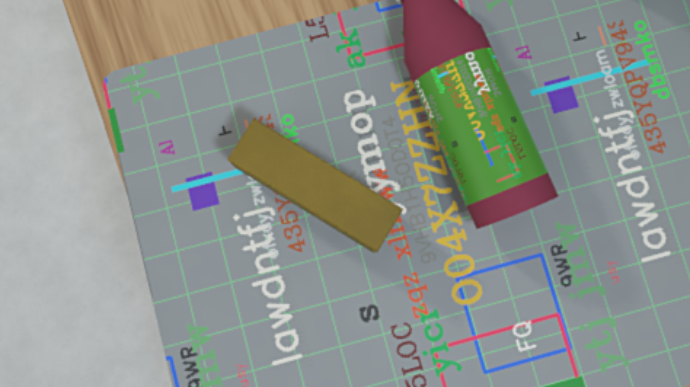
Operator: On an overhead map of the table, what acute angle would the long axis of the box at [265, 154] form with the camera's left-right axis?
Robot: 31°.
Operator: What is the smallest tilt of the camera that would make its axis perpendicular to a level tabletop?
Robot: 6°.
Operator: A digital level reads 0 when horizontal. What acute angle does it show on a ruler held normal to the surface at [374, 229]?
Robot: 90°.
